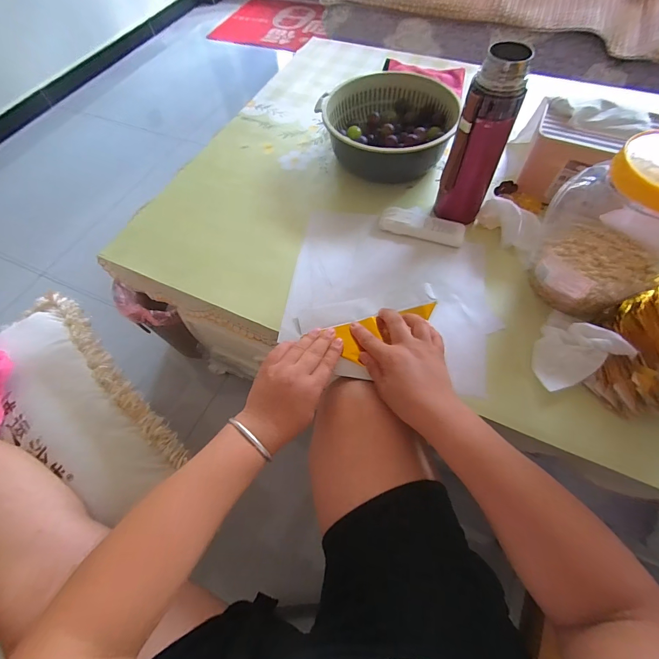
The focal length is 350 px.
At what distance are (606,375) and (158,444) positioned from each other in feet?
2.12

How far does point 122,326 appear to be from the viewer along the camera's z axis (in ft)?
4.20

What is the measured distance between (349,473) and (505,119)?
45.5 centimetres

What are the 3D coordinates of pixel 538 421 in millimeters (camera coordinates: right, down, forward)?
(238, 105, 394)

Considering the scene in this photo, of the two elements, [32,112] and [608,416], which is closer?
[608,416]

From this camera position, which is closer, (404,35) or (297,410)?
(297,410)

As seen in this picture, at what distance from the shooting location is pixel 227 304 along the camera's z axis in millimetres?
501

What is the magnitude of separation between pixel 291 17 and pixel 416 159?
2322mm

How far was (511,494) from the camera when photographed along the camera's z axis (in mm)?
307

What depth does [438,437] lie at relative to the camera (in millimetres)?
345

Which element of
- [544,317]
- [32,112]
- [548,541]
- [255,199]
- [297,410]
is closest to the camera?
[548,541]

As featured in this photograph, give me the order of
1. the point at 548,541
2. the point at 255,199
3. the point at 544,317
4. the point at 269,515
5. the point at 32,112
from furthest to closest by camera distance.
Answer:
the point at 32,112, the point at 269,515, the point at 255,199, the point at 544,317, the point at 548,541

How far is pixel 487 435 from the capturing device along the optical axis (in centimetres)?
33.5

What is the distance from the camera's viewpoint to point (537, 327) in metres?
0.43

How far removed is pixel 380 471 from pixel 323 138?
59.2 cm

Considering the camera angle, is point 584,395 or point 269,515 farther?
point 269,515

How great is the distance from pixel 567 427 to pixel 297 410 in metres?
0.30

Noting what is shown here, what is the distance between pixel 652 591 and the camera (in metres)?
0.27

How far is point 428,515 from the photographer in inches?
17.28

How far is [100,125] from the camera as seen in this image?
69.32 inches

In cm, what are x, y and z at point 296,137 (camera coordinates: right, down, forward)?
(-6.3, -37.1, 66.8)

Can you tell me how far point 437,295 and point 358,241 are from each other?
0.15 meters

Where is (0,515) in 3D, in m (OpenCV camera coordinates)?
(-0.406, 0.229, 0.427)
